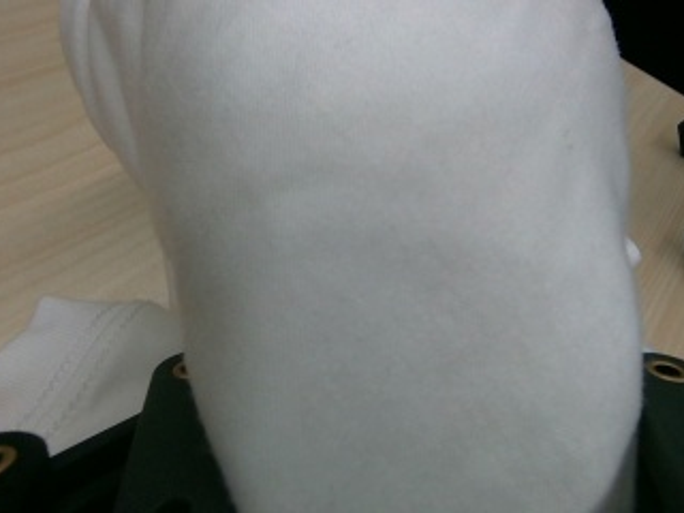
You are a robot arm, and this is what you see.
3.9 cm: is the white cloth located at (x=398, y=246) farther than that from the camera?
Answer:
yes
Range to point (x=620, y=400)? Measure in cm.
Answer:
5.8 cm
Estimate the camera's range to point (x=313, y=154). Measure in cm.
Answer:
5.3 cm
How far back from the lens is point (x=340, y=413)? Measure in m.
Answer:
0.055 m
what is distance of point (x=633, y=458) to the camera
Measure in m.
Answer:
0.062 m
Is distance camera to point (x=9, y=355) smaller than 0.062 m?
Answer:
no
